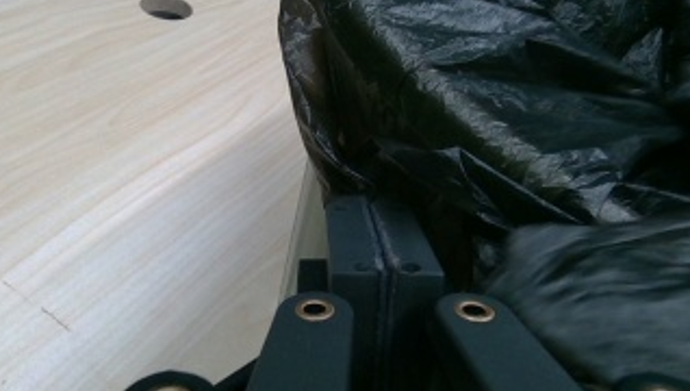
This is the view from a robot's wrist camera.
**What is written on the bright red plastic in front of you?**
The plastic is black, not red.

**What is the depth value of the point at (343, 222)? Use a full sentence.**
From the look of it, the point at (343, 222) is 10 cm from the camera.

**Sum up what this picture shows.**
A dark robot gripper is next to crumpled black plastic, with a light wood-grain surface to the left.

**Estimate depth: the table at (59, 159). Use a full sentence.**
Relative to the camera, the table at (59, 159) sits at a depth of 30 cm.

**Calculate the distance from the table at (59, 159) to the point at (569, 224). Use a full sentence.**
The straight-line distance between the table at (59, 159) and the point at (569, 224) is 31 cm.

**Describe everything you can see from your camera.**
My dark gripper, with brass-coloured rings at its joints, is at the bottom of the view with its fingers close together. Crumpled, shiny black plastic fills the right side. On the left is a pale wood-grain surface with a round hole near the top and a few thin dark marks toward the lower left.

